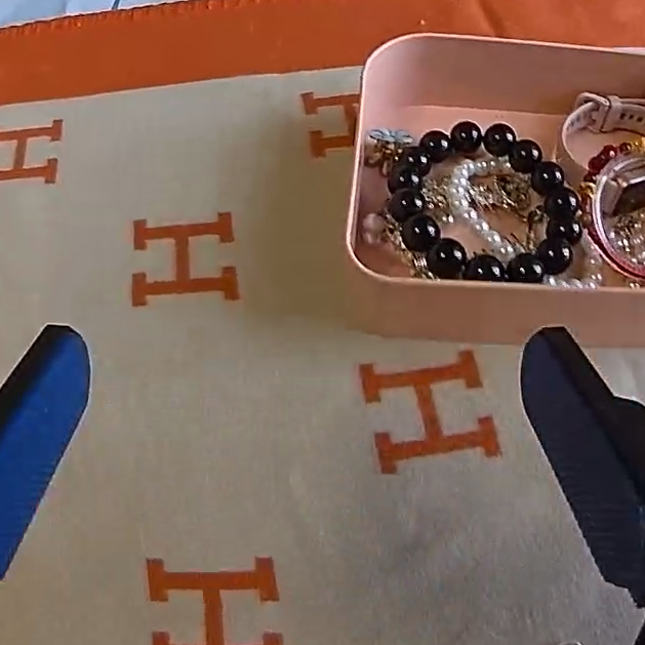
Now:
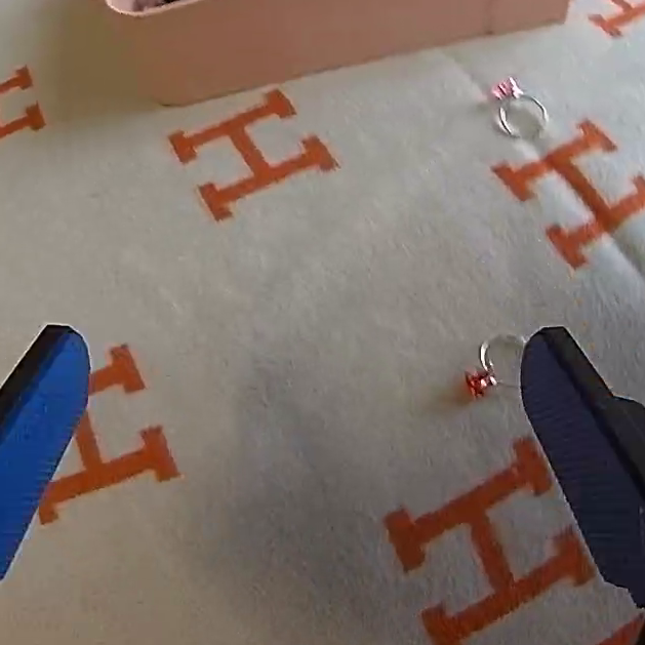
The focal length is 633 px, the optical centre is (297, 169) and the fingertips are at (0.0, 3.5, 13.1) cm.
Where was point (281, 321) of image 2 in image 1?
[408, 581]
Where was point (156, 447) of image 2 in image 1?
out of view
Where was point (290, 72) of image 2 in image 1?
[488, 339]
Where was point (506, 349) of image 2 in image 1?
out of view
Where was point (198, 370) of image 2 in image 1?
[326, 600]
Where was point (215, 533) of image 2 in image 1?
out of view
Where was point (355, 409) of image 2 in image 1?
out of view
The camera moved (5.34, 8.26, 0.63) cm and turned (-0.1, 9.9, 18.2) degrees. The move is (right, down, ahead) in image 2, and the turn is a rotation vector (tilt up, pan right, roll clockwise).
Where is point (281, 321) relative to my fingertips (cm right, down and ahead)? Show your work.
Match in image 1: (408, 581)
Lens distortion: too large to triangulate
Depth ≈ 18.2 cm
Right of the camera = (x − centre x) × depth / focal length = (281 − 297) × 18.2 / 633 = -0.5 cm
Down from the camera = (y − centre y) × depth / focal length = (321 − 169) × 18.2 / 633 = 4.4 cm
From the fingertips = (right, down, depth) − fingertips = (-0.5, 4.4, 18.2) − (0.0, 3.5, 13.1) = (-0.5, 0.9, 5.1) cm
Between the fingers? no
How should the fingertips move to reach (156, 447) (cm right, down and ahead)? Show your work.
Match in image 1: out of view, so can't triangulate
Depth ≈ 16.2 cm
Right of the camera ≈ -4.0 cm
Down from the camera ≈ 7.8 cm
From the fingertips = (right, down, depth) − fingertips = (-4.0, 7.8, 16.2) − (0.0, 3.5, 13.1) = (-4.0, 4.3, 3.1) cm
Between the fingers? no
